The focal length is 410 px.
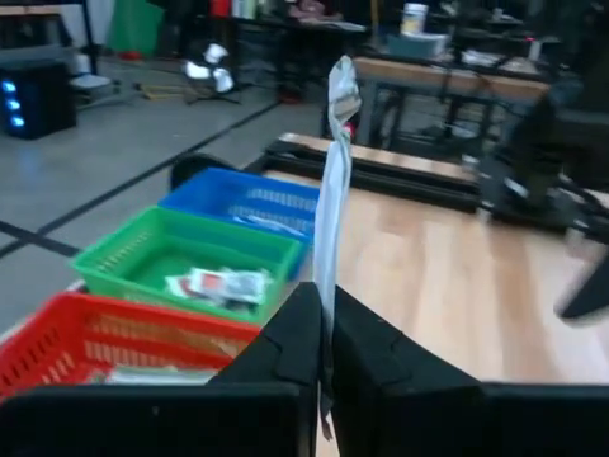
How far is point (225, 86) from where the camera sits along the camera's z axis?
13.138ft

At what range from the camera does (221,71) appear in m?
3.93

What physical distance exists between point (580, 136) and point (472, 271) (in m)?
0.20

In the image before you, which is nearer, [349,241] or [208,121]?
[349,241]

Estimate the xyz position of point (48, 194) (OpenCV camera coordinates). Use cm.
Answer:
(-146.1, -19.3, 225.7)

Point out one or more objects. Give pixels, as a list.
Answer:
- long pale-green wrapped strip (333, 191)

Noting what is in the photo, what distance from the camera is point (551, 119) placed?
0.47 m

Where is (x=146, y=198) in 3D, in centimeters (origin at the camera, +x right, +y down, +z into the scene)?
(-90.8, -17.1, 231.0)

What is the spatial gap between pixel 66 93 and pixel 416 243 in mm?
3534

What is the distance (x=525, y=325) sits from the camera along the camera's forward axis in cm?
37.3

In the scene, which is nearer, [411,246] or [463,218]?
[411,246]

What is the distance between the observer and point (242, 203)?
0.48 meters

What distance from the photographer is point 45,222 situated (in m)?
2.00

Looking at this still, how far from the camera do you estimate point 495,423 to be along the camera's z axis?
1.44 inches

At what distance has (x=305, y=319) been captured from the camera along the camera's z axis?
8.2cm

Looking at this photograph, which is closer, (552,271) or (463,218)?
(552,271)

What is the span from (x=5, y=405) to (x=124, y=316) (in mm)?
249

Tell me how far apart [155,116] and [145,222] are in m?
3.64
